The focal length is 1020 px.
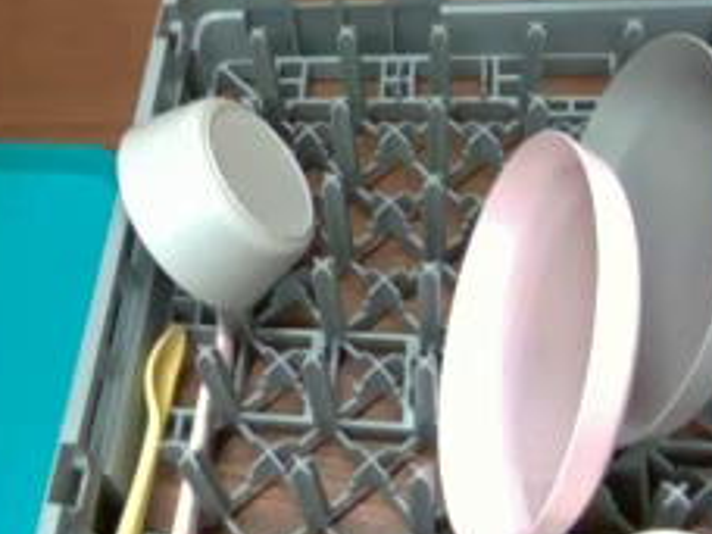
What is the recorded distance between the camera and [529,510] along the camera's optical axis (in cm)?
44.2

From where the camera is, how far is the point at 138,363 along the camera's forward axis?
53.4 centimetres

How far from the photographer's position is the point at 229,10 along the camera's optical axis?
641 mm

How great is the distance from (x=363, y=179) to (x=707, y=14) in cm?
22.3

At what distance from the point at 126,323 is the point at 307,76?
229mm

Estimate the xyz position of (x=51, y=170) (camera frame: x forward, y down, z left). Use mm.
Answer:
(671, -66, 209)

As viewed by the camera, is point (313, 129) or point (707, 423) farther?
point (313, 129)

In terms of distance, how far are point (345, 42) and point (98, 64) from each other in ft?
0.652

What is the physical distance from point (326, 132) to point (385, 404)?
187 mm

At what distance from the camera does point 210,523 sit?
20.87 inches

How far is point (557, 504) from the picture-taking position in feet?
1.195

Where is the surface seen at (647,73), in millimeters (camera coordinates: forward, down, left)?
(500, -92, -134)

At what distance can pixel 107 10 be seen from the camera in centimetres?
75.1

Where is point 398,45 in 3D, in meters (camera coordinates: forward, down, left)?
(0.667, -0.144, -0.025)

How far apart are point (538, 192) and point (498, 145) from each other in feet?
0.479

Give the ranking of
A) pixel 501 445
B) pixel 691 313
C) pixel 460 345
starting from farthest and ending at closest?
pixel 460 345 > pixel 501 445 > pixel 691 313

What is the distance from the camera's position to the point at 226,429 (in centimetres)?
55.6

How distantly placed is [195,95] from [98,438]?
10.01 inches

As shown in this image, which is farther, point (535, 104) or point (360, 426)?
point (535, 104)

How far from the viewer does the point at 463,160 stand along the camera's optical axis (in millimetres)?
631

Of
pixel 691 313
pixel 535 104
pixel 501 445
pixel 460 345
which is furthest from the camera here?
pixel 535 104

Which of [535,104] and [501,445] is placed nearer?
[501,445]

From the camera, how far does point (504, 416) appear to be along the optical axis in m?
0.488
